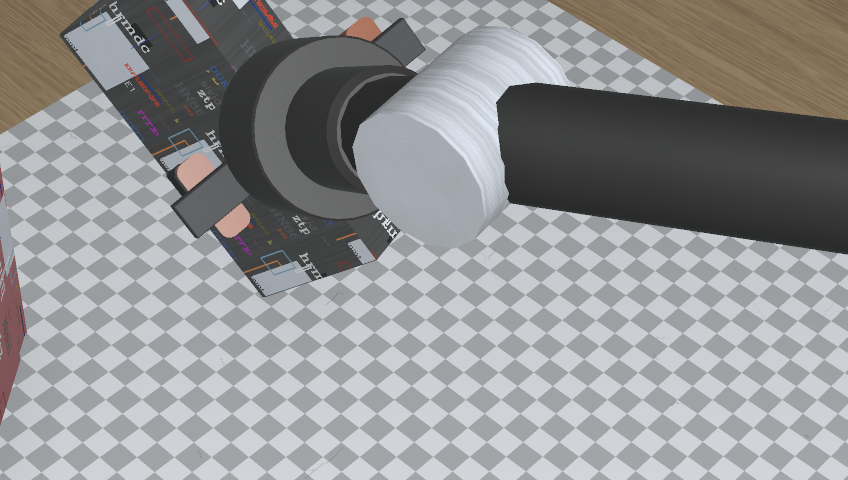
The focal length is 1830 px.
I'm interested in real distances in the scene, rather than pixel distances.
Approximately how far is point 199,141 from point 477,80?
0.28m

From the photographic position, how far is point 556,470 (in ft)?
2.83

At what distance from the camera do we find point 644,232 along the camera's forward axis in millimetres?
976

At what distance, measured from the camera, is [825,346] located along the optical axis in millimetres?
925

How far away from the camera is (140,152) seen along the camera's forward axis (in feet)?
3.28

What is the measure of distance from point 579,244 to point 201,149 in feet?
0.73

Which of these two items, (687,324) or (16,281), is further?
(687,324)

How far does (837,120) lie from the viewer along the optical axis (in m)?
0.56

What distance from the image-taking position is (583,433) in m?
0.88

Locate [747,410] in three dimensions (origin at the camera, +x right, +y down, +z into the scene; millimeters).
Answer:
(158, 83, 893)

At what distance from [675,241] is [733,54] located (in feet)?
5.17

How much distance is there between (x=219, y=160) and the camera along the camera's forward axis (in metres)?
0.85

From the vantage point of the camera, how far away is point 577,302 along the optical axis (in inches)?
36.93

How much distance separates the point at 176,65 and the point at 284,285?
12.6 centimetres

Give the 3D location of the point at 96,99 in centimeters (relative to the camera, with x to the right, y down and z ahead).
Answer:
(-18.4, -7.9, 102.9)

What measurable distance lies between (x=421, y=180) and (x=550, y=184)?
4.3cm

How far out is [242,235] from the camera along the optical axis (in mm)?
881

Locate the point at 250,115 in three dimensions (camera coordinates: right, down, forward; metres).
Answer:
(-0.068, -0.049, 0.721)

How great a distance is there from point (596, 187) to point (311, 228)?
0.29 meters

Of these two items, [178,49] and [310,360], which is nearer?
[178,49]
